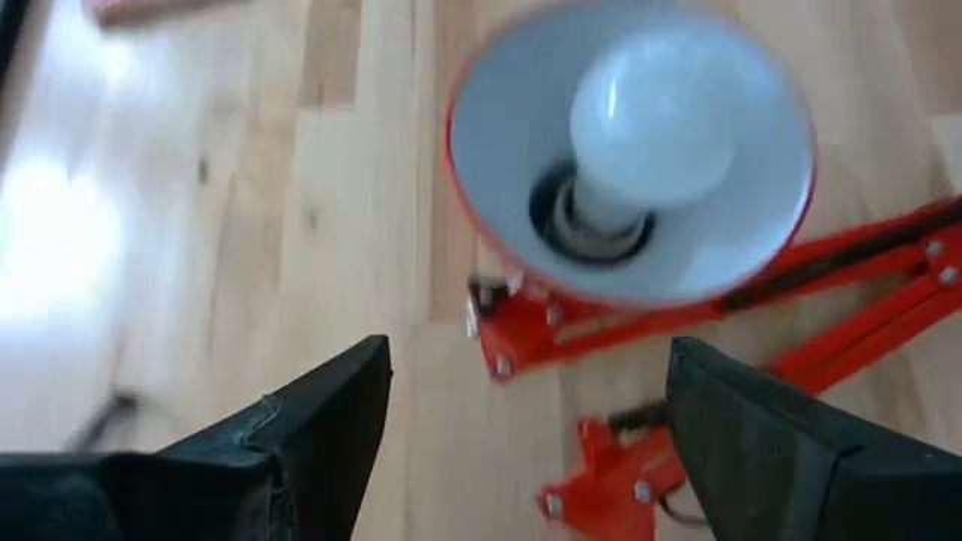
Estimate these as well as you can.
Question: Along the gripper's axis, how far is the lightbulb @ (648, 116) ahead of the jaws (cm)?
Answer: 5.7

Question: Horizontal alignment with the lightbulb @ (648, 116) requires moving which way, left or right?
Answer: right

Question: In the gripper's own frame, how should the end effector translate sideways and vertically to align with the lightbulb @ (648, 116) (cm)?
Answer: right: 3.9, up: 5.0

